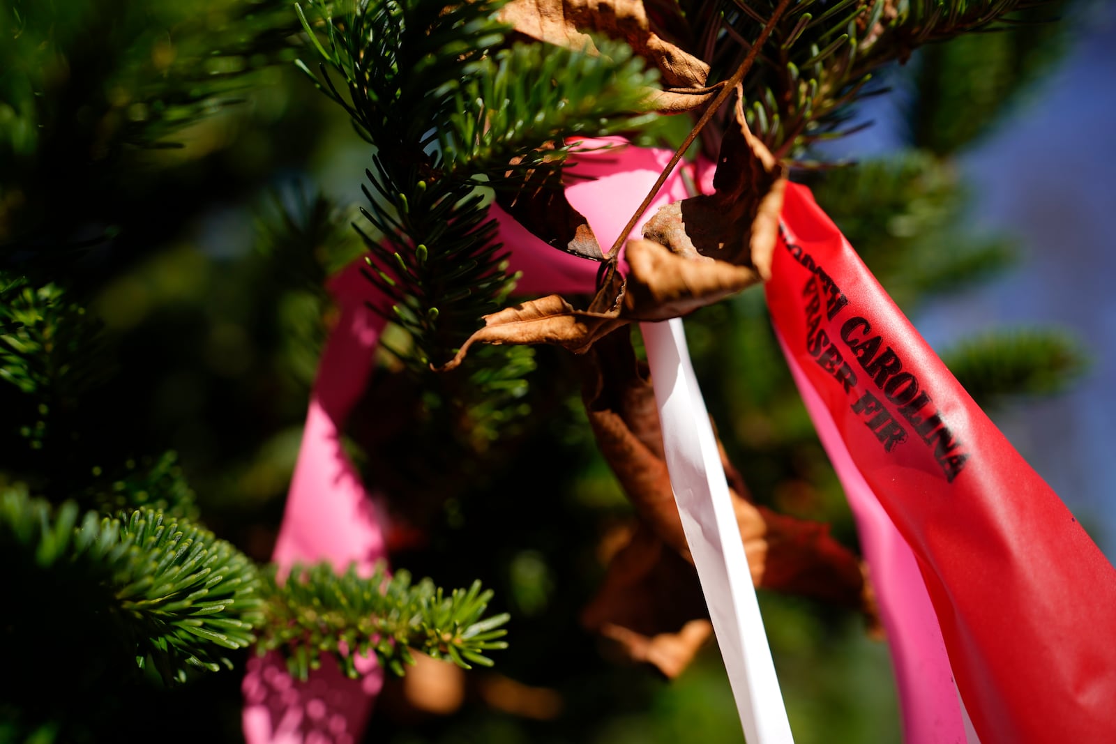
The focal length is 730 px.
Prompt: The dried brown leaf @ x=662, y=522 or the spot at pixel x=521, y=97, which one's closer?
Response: The spot at pixel x=521, y=97

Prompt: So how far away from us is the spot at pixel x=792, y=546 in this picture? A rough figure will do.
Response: 0.17 m

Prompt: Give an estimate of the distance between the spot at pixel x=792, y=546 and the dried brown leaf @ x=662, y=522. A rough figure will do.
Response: 0.03 m

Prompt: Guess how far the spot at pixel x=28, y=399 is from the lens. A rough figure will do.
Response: 0.16 m

